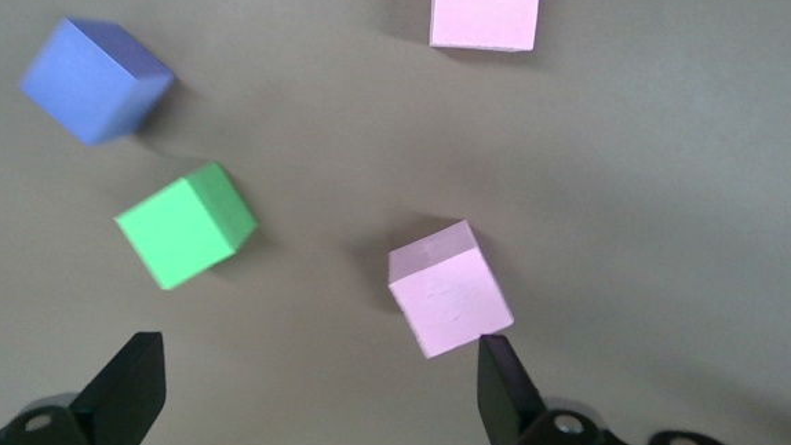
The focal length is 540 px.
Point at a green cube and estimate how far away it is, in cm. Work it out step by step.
Pixel: (186, 223)
Opposite edges: (141, 257), (240, 195)
Size in the image = √((240 − 141)² + (257 − 195)²) = 117 px
True size ≈ 8.4 cm
Distance = focal length × true size / size in the image = 540 × 8.4 / 117 = 38.8 cm
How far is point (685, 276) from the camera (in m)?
0.396
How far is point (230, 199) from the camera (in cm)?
39.7
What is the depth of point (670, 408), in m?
0.419
